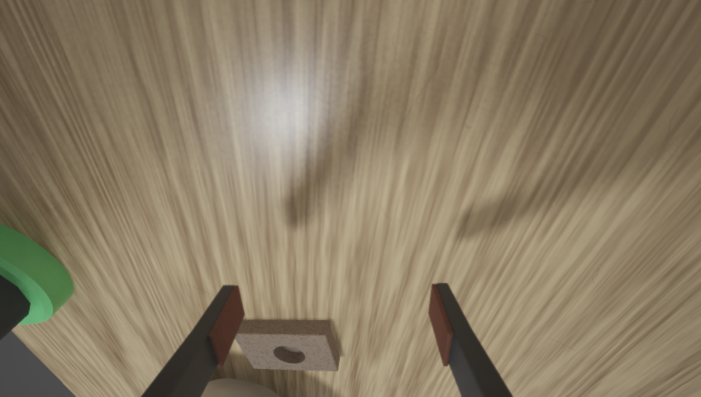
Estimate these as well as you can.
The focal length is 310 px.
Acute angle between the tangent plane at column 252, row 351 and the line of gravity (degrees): 90
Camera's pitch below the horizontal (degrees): 54
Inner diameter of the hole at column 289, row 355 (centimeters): 2.4
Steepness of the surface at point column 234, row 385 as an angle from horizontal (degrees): 40
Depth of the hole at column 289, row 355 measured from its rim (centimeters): 0.9
